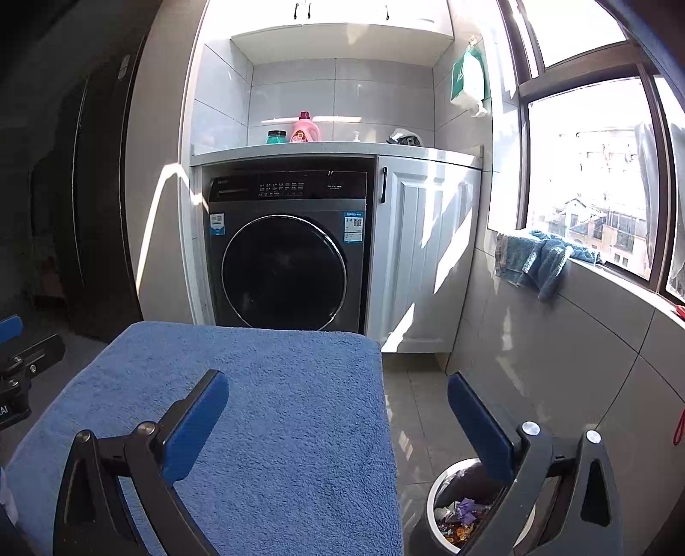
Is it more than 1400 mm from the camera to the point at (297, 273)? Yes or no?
no
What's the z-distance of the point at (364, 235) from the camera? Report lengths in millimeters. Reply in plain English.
In camera coordinates, the point at (364, 235) has a depth of 925 mm.
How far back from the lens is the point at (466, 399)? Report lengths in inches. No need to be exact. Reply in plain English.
Seen from the camera, the point at (466, 399) lies at a depth of 3 in.
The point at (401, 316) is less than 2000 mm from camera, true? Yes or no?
yes
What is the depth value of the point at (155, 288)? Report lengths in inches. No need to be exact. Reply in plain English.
The point at (155, 288) sits 37 in from the camera.
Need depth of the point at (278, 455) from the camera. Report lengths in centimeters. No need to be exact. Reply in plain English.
In camera coordinates, the point at (278, 455) has a depth of 27 cm.
